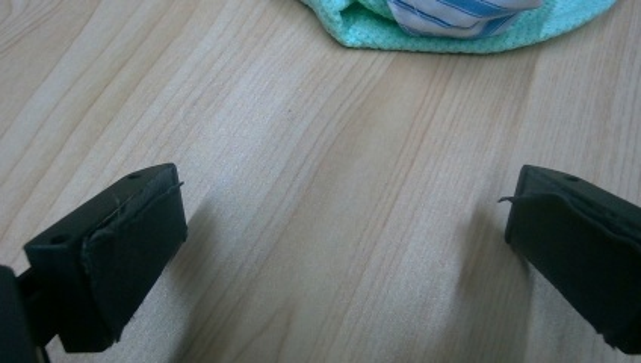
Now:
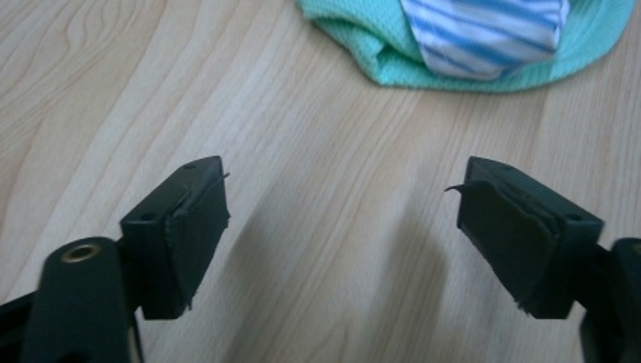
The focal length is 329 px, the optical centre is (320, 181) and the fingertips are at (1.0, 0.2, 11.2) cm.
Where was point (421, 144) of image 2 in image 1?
[389, 110]
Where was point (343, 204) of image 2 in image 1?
[296, 176]
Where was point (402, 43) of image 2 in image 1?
out of view
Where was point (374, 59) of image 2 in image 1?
[337, 16]
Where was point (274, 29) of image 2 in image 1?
out of view
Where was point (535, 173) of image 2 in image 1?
[522, 141]
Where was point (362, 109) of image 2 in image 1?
[324, 73]
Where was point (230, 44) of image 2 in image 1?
[185, 6]
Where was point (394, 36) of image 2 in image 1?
out of view
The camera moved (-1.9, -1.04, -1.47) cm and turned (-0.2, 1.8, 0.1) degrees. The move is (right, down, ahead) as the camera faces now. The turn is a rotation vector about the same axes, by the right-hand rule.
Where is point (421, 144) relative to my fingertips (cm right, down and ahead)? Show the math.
Same point in image 1: (389, 110)
Lens distortion: small
With the camera's turn undone = (389, 110) rotated by (0.2, -1.8, -0.1) degrees = (378, 109)
Shift in x = 378 - 421 = -43 px
Pixels from centre = 378 - 320 = 58 px
Depth = (focal length * move right - pixels from centre * move ahead) / shift = (329 * (-1.9) - 58 * (-1.47)) / (-43) = (-625.1 - (-85.26)) / (-43) = -539.84 / (-43) = 12.6 cm
Right of the camera = (x - centre x) * depth / focal length = (421 - 320) * 12.6 / 329 = 3.9 cm
Down from the camera = (y - centre y) * depth / focal length = (144 - 181) * 12.6 / 329 = -1.4 cm
Offset = (right, down, depth) - fingertips = (3.9, -1.4, 12.6) - (1.0, 0.2, 11.2) = (2.9, -1.6, 1.4) cm
Between the fingers? no
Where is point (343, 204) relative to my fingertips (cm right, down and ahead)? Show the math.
Same point in image 1: (296, 176)
Lens distortion: small
With the camera's turn undone = (296, 176) rotated by (0.2, -1.8, -0.1) degrees = (286, 175)
Shift in x = 286 - 343 = -57 px
Pixels from centre = 286 - 320 = -34 px
Depth = (focal length * move right - pixels from centre * move ahead) / shift = (329 * (-1.9) - (-34) * (-1.47)) / (-57) = (-625.1 - 49.98) / (-57) = -675.08 / (-57) = 11.8 cm
Right of the camera = (x - centre x) * depth / focal length = (343 - 320) * 11.8 / 329 = 0.8 cm
Down from the camera = (y - centre y) * depth / focal length = (204 - 181) * 11.8 / 329 = 0.8 cm
Offset = (right, down, depth) - fingertips = (0.8, 0.8, 11.8) - (1.0, 0.2, 11.2) = (-0.2, 0.6, 0.6) cm
Between the fingers? yes
